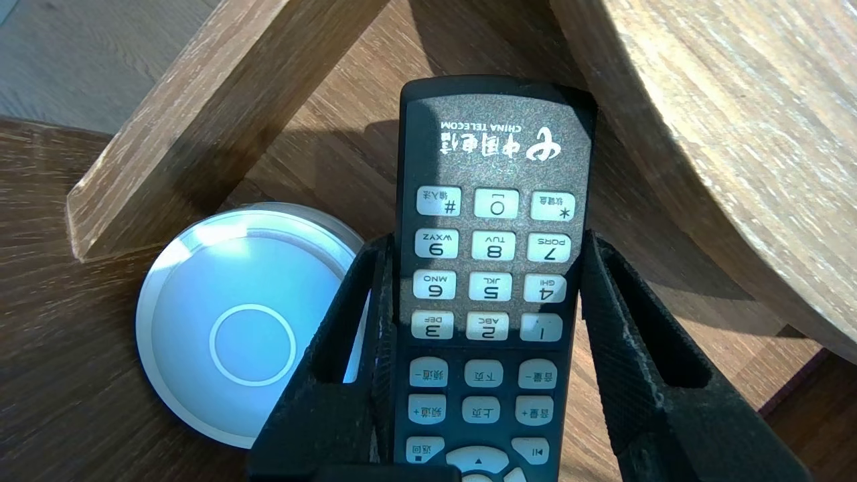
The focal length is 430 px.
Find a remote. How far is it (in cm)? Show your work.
Position in the image: (495, 131)
Edges: (398, 275), (578, 283)
Size in the image = √((578 - 398)² + (283 - 275)²) = 180 px
True size ≈ 4.0 cm
Distance = focal length × true size / size in the image = 430 × 4.0 / 180 = 9.6 cm
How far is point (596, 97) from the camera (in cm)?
9.1
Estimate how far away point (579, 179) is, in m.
0.09
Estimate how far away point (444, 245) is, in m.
0.09
